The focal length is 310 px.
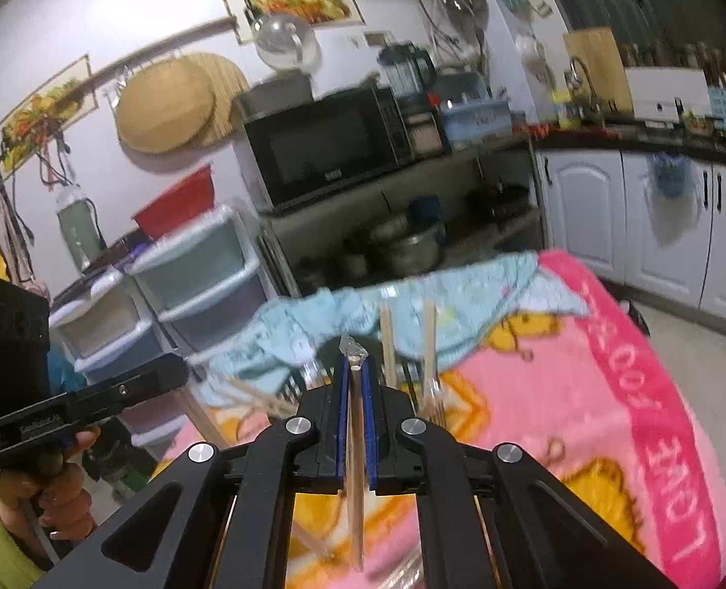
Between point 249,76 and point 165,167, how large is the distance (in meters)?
0.469

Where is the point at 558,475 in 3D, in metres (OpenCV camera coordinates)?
(0.206, 0.190, 0.237)

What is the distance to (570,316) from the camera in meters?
0.427

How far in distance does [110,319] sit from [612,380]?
1.110 metres

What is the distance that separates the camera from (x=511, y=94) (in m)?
1.285

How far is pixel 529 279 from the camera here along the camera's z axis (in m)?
0.547

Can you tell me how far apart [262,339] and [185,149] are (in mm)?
804

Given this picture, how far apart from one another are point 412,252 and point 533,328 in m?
0.597

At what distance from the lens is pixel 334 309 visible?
0.622m

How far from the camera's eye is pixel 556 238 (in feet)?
4.230

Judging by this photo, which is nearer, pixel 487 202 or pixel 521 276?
pixel 521 276

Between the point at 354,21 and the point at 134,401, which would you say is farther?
the point at 354,21

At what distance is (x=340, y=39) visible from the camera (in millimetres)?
1008

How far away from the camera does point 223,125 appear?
2.996 feet

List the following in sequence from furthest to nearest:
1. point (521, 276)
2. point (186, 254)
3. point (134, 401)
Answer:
point (186, 254), point (521, 276), point (134, 401)

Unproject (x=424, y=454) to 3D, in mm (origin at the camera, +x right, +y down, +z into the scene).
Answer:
(16, 41, 72)

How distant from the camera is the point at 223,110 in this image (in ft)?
2.925

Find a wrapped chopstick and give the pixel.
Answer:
(356, 462)
